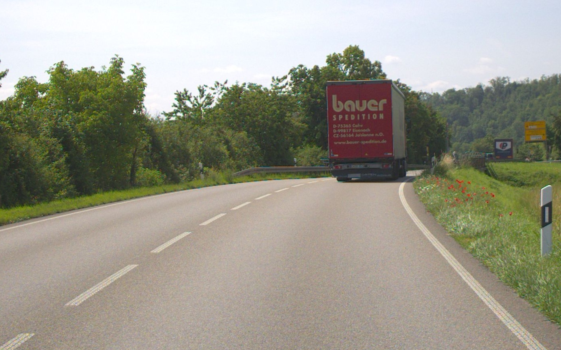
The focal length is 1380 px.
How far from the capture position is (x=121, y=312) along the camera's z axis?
39.5ft

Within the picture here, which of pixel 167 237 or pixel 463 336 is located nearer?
pixel 463 336

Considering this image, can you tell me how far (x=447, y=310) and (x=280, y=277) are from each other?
3.20 meters

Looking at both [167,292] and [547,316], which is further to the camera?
[167,292]

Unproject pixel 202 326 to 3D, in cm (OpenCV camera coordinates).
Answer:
(-63, 121, 1112)

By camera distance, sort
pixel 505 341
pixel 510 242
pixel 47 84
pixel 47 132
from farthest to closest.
pixel 47 84
pixel 47 132
pixel 510 242
pixel 505 341

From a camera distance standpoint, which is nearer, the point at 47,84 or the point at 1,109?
the point at 1,109

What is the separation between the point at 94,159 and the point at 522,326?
38.8 m

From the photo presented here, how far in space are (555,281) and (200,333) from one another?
358 centimetres

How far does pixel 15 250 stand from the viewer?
19533 mm

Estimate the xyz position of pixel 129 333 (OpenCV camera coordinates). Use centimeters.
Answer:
(-117, 123, 1079)

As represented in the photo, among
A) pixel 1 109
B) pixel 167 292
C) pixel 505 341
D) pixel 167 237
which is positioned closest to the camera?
pixel 505 341

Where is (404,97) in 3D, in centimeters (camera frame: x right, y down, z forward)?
(470, -292, 5241)

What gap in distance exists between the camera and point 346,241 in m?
20.1

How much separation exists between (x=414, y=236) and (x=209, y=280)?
23.3 ft

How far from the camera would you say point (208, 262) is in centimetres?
1705

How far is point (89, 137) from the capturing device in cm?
4833

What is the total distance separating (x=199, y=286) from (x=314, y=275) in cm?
164

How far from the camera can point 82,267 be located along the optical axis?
54.1ft

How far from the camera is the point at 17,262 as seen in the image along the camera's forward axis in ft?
56.8

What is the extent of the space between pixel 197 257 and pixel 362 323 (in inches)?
263

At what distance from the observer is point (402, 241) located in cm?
2011

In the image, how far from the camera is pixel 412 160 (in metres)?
63.7
